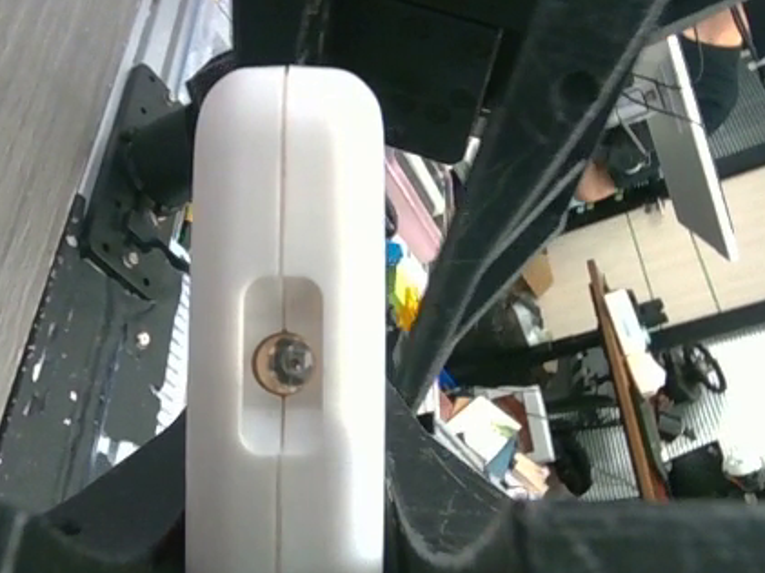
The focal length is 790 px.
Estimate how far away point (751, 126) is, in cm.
422.4
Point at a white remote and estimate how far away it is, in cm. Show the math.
Pixel: (284, 386)
Edges: (189, 370), (384, 370)
Size in the image = 384 - 189 = 195 px
Real size ≈ 1.9 cm
Depth = focal length · real size / size in the image = 790 · 1.9 / 195 = 7.7 cm
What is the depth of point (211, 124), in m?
0.079
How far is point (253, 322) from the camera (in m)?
0.074
